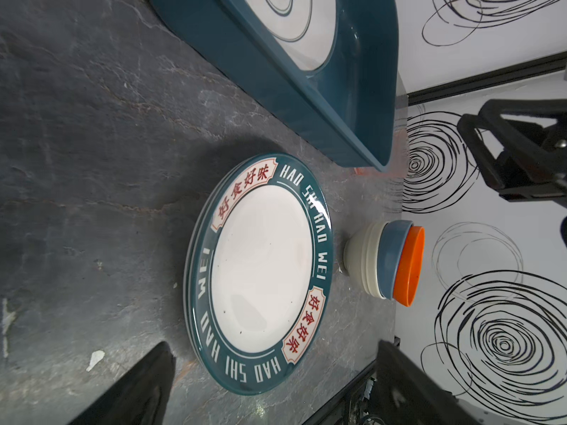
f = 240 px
> Relative to my fingertips, how far to the side is the top plate at <260, 259> (meters)?
The lateral shift required before the jaws line up with the top plate at <260, 259> is 0.012 metres to the left.
> Gripper needs to go left or right to reach the dark teal plastic bin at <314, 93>?
To grasp the dark teal plastic bin, the jaws have to slide right.
> State the up/down offset of the dark teal plastic bin from the gripper's pointing line in the gripper's own frame. Use meters.
In the tool frame, the up-or-down offset from the tool line to the dark teal plastic bin is 0.085 metres up.
